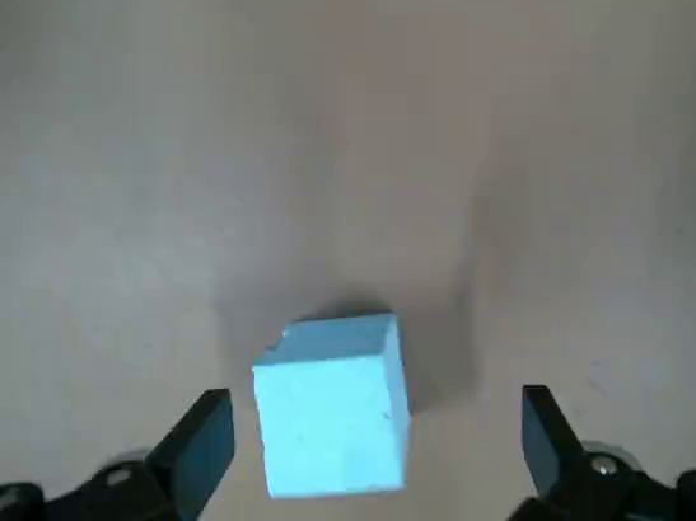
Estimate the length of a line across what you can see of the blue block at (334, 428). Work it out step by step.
Physical size ≈ 8.1 cm
Edge pixels: (324, 320), (340, 494)
Size in pixels = √((340 - 324)² + (494 - 320)²) = 175 px
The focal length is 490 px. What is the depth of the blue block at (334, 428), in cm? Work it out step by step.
Distance = focal length × physical size / size in pixels = 490 × 8.1 / 175 = 22.7 cm
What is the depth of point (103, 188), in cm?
26.5
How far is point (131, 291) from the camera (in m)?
0.269
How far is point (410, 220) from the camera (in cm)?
26.0
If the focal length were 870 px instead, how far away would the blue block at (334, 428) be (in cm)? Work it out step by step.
Distance = focal length × physical size / size in pixels = 870 × 8.1 / 175 = 40.3 cm
